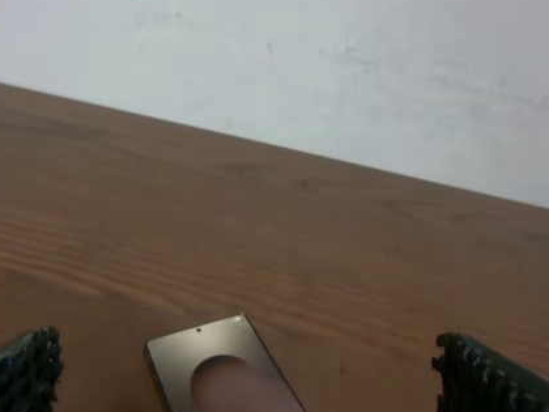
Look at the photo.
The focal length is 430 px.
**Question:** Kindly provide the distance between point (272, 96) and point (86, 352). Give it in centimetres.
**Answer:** Roughly 42.1 cm in a straight line.

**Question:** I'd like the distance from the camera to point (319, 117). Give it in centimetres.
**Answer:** That's 60.1 cm.

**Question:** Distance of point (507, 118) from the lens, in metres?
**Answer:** Maybe 0.592 m.

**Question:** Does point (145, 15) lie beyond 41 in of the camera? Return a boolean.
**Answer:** False

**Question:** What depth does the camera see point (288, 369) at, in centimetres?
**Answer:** Close to 29.8 cm.

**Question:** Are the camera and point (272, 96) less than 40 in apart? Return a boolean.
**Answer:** True

